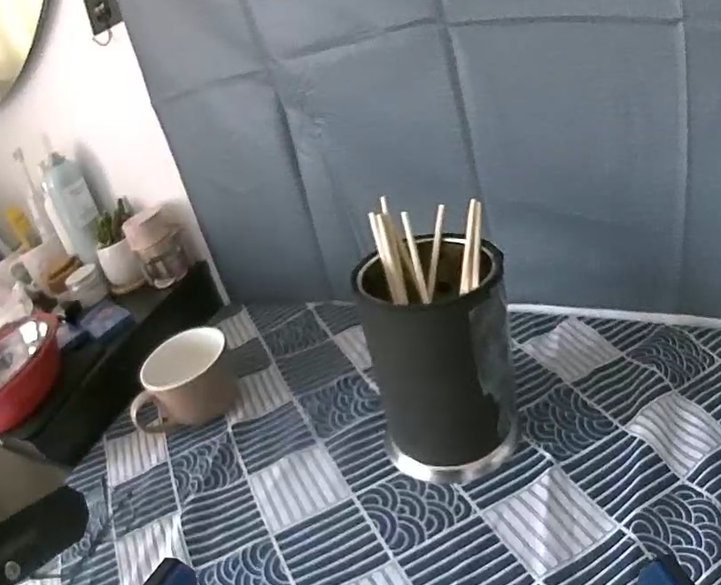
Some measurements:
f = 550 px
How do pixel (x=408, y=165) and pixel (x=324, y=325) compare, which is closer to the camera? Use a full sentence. Of pixel (x=408, y=165) and pixel (x=324, y=325), nearest the camera position is pixel (x=408, y=165).
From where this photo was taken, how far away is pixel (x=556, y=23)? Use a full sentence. The distance from the camera to pixel (x=556, y=23) comes out to 0.411 meters.
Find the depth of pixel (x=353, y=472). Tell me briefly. Pixel (x=353, y=472) sits 0.443 meters from the camera.
